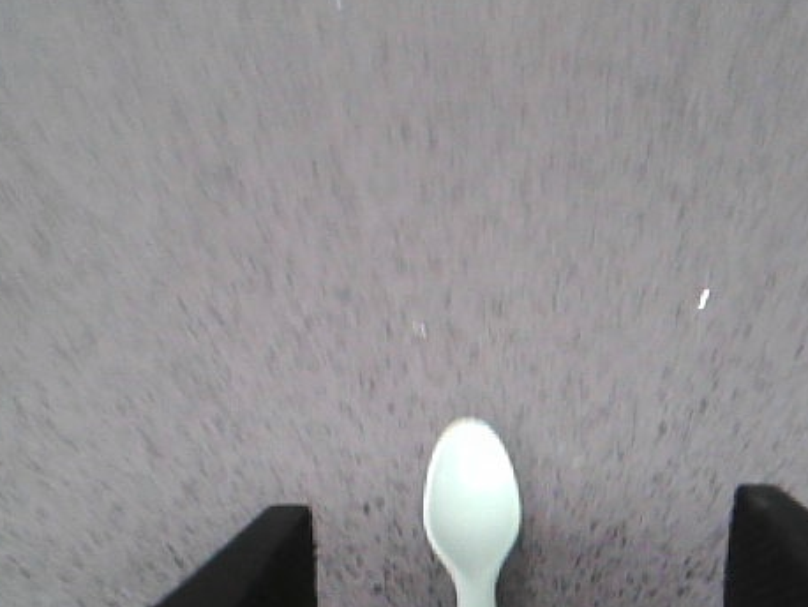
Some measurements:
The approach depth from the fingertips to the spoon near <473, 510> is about 6.4 in.
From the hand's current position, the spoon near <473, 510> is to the left.
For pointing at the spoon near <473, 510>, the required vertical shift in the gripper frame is down.
